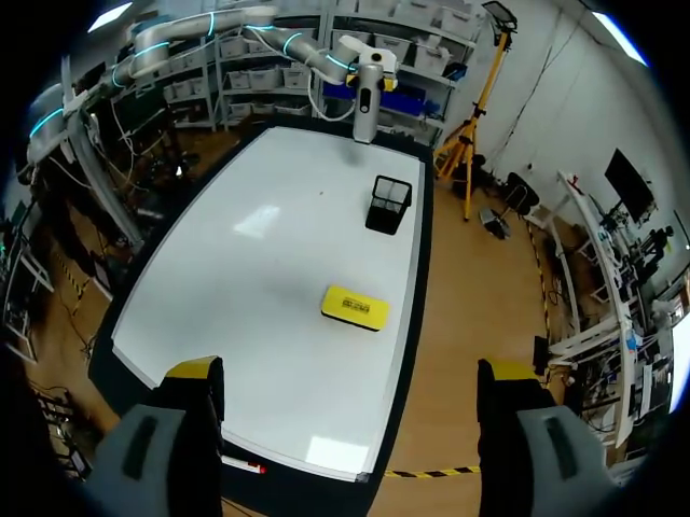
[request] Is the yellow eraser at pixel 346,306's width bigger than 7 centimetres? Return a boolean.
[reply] false
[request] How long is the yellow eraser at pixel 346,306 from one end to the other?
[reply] 11.1 centimetres
